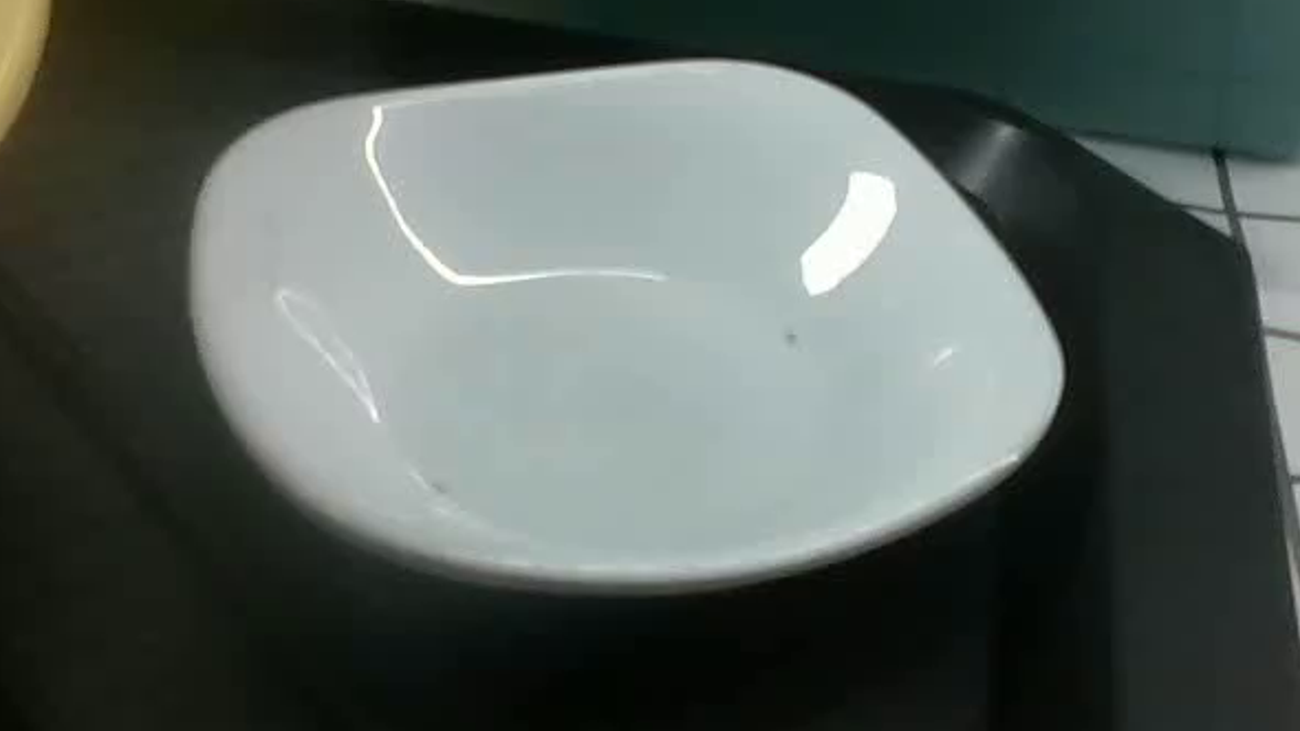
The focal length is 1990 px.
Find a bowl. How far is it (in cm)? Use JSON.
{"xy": [633, 348], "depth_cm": 33.5}
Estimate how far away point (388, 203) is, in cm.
33.3
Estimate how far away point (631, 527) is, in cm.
30.2
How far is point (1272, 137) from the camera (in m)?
0.403
